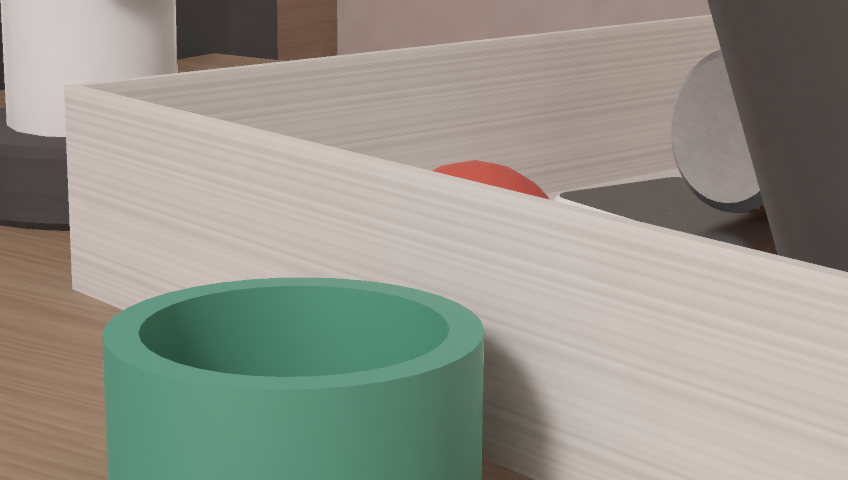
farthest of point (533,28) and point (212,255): Point (533,28).
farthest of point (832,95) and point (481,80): Point (481,80).
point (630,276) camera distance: 42.3 centimetres.
